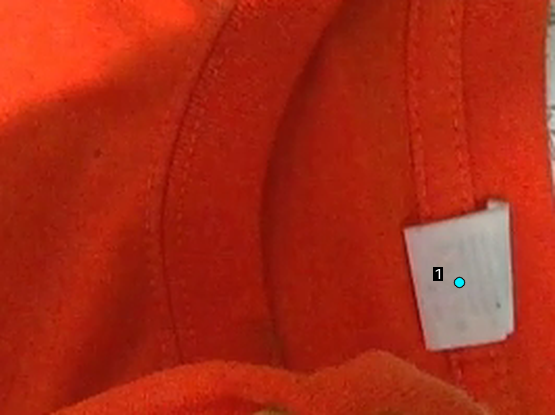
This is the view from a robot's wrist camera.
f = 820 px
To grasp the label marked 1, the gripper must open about 2.0 centimeters.
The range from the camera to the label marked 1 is 16.5 centimeters.
